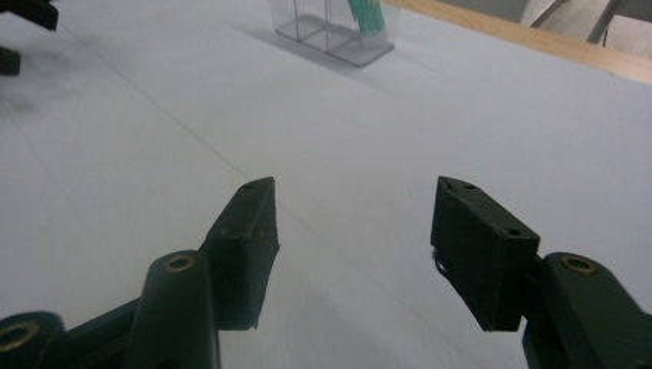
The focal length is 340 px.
measured distance the surface at x=108, y=113 to the surface at x=566, y=68 (millimeters) = 409
measured distance the surface at x=605, y=94 to the surface at x=380, y=199 (millimeters) = 228
measured distance the surface at x=403, y=199 to the surface at x=202, y=120 (millimeters) = 171
measured depth of the surface at x=108, y=113 (millimeters) = 281
camera depth of the surface at x=380, y=199 (millimeters) = 212
the surface at x=202, y=120 observed depth (millimeters) = 270
the surface at x=566, y=68 depth (millimeters) = 305
